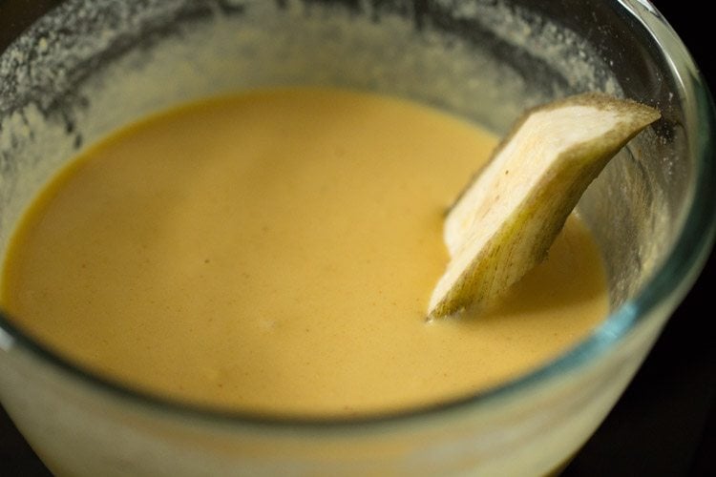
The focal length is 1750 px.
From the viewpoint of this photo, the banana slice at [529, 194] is 357 millimetres away.
